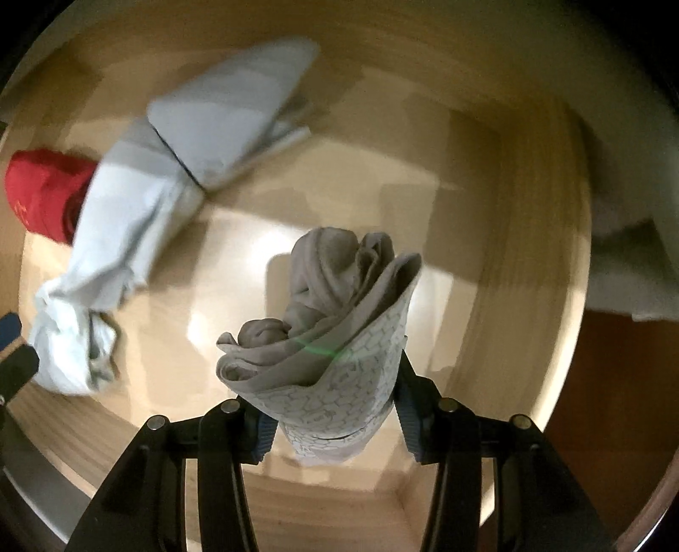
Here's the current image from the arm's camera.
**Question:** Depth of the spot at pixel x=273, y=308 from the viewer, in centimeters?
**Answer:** ~12.7 centimeters

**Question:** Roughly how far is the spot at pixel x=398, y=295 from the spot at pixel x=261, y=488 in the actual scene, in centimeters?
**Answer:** ~16.0 centimeters

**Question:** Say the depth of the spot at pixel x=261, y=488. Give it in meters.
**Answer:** ~0.132 meters

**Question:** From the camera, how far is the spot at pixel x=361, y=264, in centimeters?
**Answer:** ~7.7 centimeters

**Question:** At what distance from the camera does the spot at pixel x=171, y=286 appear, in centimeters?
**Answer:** ~12.2 centimeters

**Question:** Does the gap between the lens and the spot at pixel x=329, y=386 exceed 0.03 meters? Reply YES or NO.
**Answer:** YES

